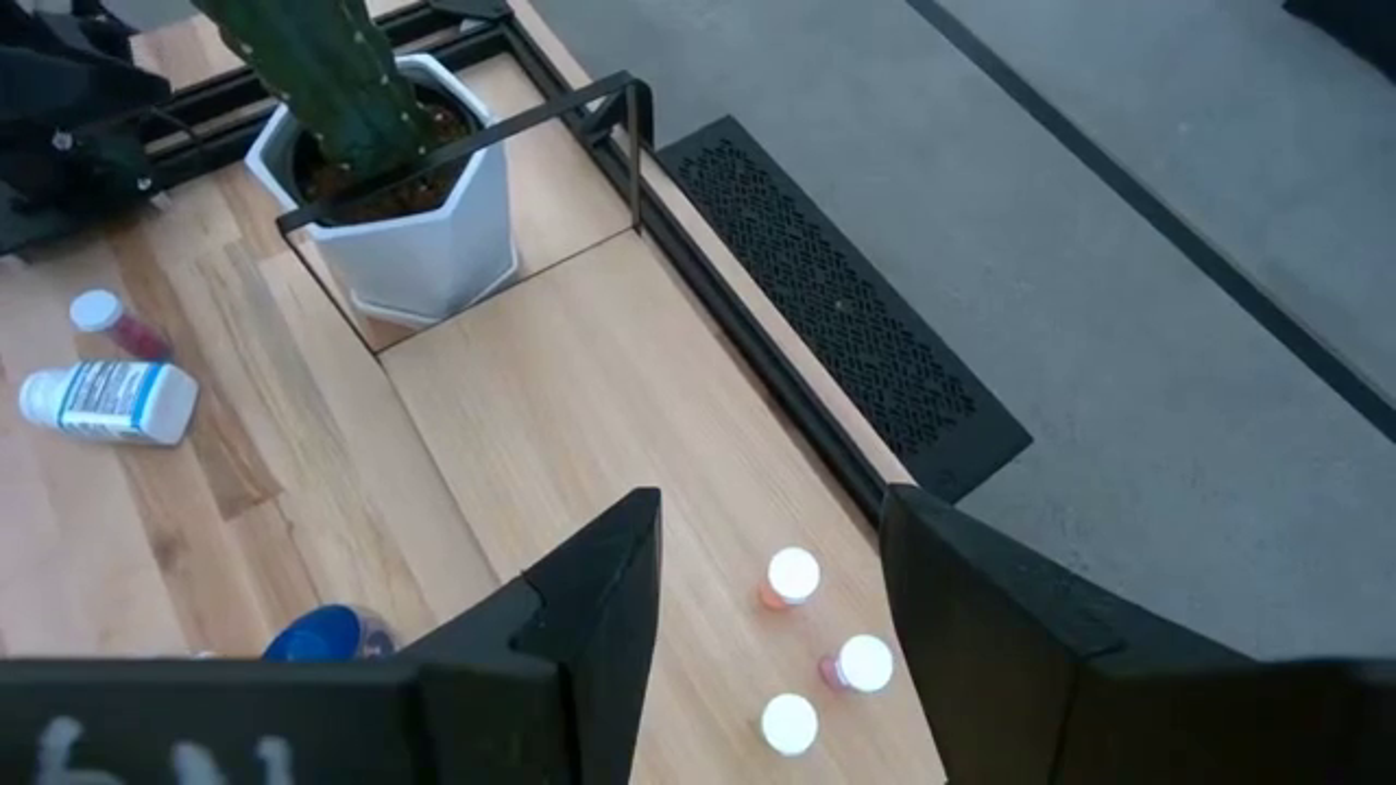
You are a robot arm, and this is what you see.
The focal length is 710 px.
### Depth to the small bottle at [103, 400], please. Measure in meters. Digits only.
0.447

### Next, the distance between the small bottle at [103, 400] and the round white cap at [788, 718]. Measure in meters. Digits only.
0.465

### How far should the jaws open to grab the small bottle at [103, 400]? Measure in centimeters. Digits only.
5.3

